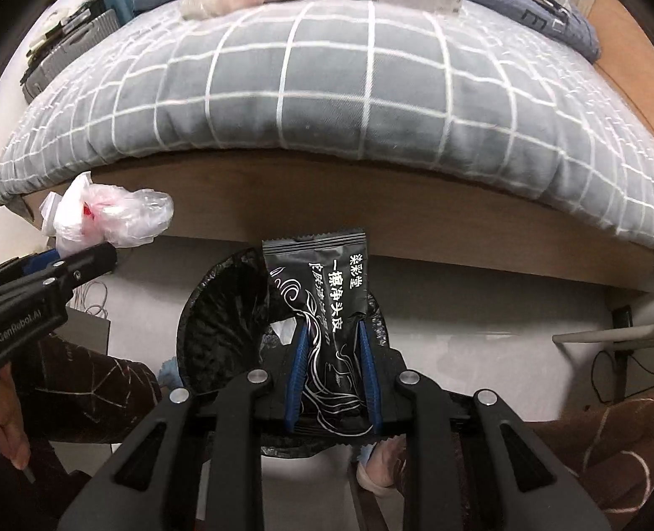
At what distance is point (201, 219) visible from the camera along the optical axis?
0.998ft

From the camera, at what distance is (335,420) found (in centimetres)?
8.7

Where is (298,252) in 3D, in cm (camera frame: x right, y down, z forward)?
(-1.4, -0.6, 12.8)

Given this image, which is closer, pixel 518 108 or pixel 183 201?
pixel 518 108

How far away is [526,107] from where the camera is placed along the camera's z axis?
0.362 feet

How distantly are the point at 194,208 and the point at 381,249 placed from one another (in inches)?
9.51

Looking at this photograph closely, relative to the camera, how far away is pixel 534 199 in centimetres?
15.6

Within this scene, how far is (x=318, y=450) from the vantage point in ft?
0.831

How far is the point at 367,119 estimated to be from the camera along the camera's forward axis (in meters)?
0.128

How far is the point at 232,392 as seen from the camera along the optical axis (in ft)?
0.219

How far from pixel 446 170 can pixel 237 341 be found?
0.425 m

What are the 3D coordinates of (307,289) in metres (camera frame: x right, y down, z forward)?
(-0.009, 0.011, 0.122)

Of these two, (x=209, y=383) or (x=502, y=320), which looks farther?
(x=502, y=320)

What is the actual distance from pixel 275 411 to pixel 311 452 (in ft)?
0.868

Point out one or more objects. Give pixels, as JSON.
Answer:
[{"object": "plastic wad", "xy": [111, 214]}]

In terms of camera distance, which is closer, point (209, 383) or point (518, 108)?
point (518, 108)

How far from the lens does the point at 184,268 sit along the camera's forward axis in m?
0.608

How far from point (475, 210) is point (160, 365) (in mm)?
714
